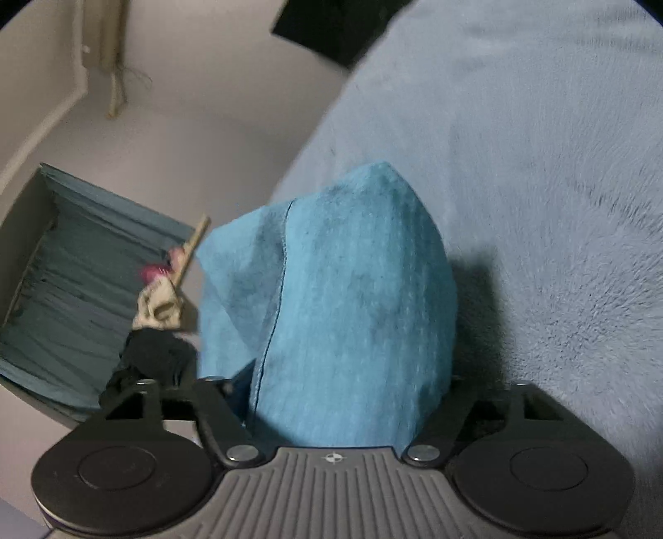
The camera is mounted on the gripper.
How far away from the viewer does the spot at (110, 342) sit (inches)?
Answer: 89.6 in
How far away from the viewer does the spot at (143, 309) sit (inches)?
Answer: 70.6 in
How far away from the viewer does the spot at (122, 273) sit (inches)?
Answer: 92.8 in
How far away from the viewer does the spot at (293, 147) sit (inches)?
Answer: 83.6 in
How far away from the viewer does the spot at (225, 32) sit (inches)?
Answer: 53.2 in
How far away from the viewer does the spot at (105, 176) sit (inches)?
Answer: 68.8 in
